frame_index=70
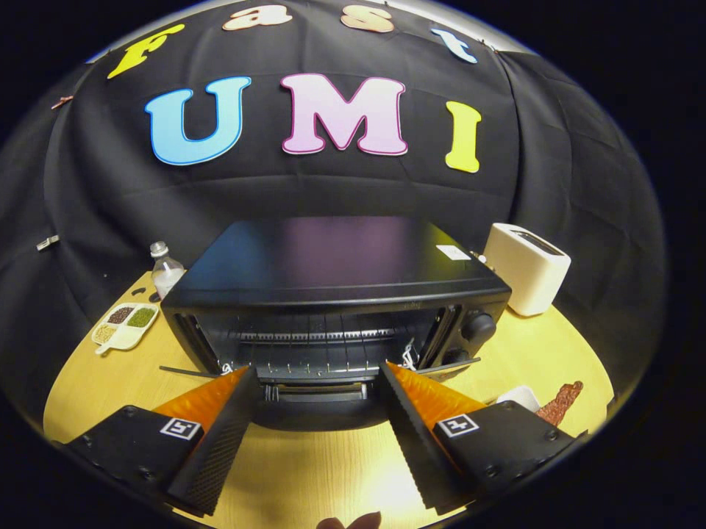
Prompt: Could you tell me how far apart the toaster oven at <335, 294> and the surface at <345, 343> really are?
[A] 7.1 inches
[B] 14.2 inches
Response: A

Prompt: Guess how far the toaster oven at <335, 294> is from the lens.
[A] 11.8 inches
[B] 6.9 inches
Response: B

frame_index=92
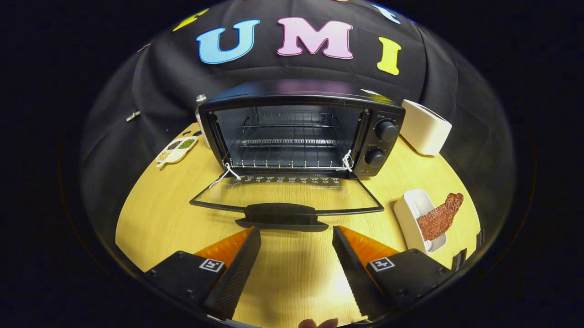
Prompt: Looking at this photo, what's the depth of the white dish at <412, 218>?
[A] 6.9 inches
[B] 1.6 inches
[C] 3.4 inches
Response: A

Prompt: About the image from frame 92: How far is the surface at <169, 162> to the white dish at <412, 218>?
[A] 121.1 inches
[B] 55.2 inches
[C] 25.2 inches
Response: C

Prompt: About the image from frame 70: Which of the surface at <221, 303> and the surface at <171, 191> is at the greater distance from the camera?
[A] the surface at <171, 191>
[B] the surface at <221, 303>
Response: A

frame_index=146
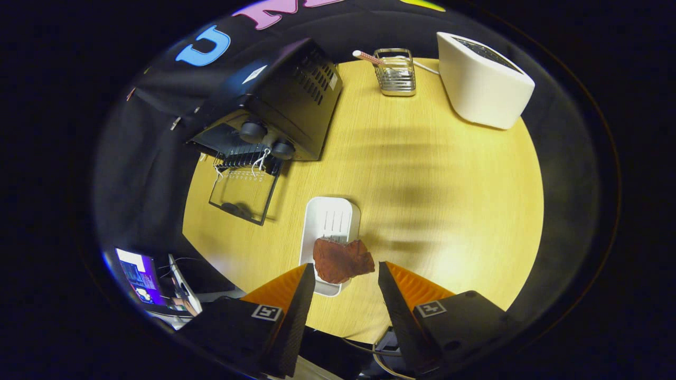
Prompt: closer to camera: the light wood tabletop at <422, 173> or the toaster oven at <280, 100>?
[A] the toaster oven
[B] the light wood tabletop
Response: A

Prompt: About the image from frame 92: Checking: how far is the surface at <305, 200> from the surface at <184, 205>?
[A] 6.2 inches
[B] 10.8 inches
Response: B

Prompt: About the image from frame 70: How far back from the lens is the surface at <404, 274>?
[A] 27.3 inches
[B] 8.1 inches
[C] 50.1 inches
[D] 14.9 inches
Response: B

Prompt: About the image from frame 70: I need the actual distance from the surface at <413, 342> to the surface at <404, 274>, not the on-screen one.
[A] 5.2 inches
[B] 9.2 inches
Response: A

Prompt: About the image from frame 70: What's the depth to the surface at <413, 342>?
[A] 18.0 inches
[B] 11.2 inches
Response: B

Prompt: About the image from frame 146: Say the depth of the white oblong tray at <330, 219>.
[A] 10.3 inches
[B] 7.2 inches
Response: A

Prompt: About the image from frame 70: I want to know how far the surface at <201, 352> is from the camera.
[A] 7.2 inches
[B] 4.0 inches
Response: A

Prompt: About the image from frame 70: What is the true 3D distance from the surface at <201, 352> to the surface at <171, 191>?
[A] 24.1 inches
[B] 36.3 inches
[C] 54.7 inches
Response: A

